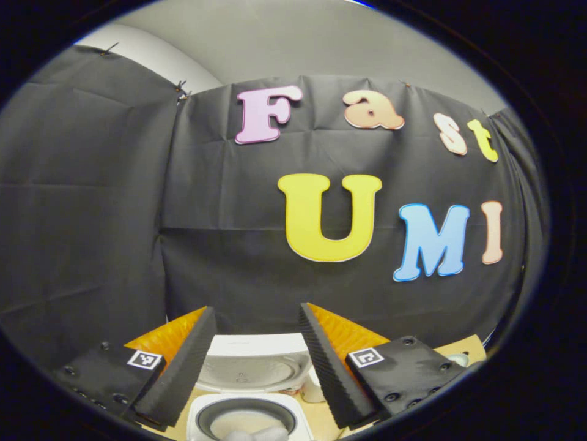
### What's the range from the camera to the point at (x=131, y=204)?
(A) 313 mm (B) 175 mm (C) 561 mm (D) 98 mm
(C)

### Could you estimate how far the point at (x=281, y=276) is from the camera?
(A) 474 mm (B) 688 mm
(B)

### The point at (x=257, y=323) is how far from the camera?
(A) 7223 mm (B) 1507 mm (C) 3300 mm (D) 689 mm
(D)

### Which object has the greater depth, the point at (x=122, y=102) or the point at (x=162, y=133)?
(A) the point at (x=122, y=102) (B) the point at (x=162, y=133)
(B)

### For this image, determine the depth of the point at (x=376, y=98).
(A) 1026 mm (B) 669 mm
(B)

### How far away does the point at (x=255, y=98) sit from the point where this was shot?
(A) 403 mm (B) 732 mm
(B)

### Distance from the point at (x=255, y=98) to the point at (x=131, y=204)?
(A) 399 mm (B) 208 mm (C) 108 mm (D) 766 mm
(D)

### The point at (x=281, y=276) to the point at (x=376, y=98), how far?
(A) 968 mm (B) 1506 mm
(A)

